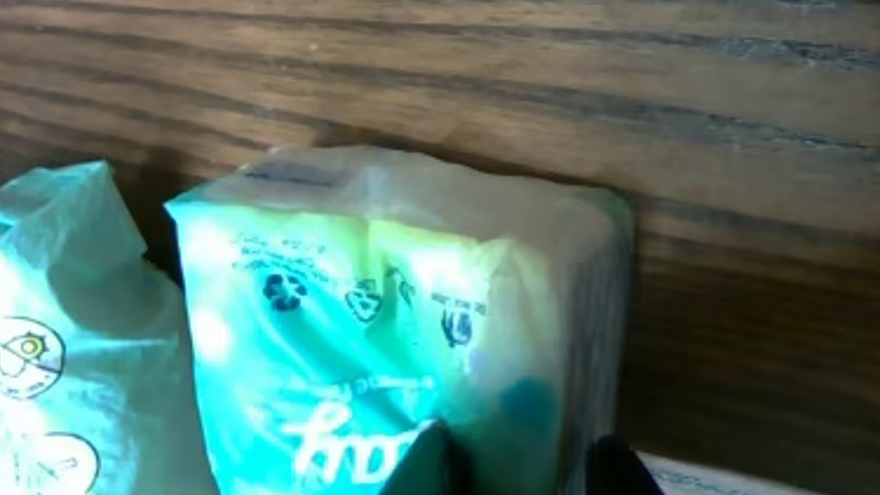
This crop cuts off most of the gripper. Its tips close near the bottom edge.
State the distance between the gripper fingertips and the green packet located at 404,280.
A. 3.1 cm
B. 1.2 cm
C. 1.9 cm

A.

